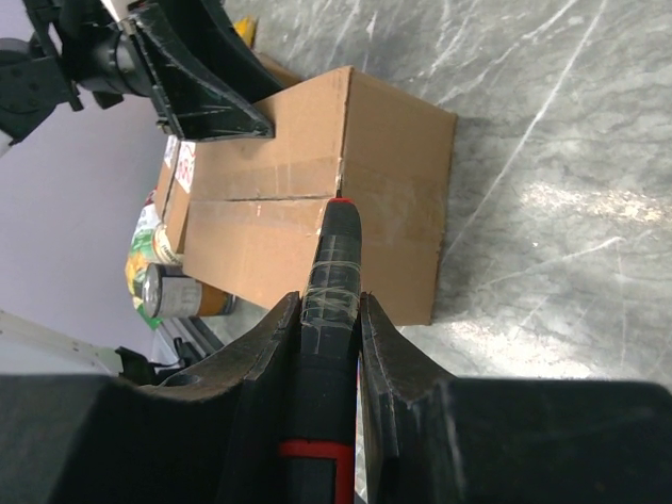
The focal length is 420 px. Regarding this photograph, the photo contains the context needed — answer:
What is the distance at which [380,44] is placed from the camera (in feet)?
1.269

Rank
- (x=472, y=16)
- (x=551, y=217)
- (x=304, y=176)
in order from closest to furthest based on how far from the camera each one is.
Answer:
(x=551, y=217)
(x=304, y=176)
(x=472, y=16)

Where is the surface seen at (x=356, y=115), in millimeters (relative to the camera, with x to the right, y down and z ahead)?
(12, -82, 252)

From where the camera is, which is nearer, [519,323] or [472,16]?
[519,323]

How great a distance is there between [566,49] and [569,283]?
142mm

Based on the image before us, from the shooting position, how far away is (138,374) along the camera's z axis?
57.8 centimetres

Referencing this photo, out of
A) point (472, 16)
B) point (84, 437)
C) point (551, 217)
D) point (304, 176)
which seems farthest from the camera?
point (472, 16)

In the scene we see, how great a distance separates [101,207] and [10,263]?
172 millimetres

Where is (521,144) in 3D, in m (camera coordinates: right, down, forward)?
(0.121, -0.070, 0.269)

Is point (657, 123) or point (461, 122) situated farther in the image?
point (461, 122)

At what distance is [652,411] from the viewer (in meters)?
0.032

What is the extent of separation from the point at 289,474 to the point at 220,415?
5.1 cm

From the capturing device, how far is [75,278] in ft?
2.577

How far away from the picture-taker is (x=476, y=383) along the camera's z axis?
3.4cm

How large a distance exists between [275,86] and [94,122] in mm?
549

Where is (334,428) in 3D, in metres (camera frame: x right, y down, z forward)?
(0.000, 0.044, 0.103)

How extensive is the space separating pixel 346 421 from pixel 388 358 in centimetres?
2.7

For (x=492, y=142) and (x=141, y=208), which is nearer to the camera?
(x=492, y=142)

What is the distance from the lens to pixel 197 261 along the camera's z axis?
43.0cm

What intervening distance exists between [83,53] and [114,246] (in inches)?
20.79

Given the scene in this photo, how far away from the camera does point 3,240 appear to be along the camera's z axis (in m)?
0.710

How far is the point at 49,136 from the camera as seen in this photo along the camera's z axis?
0.711 meters

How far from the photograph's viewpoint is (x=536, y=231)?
0.257 meters
